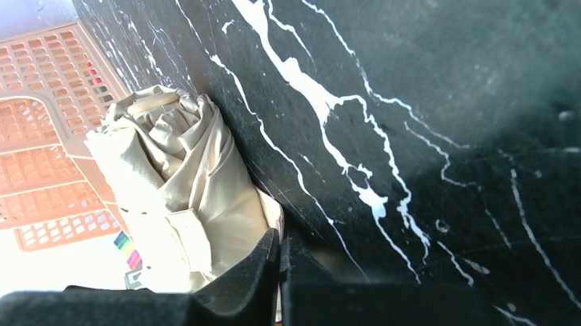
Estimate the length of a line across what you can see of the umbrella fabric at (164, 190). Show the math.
Actual size ≈ 6.3 cm
Edges: (122, 217), (235, 146)
Apparent size = √((235 - 122)² + (217 - 146)²) = 133 px
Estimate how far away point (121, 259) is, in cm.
73.4
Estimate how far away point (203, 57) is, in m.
0.142
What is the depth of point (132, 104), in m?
0.150
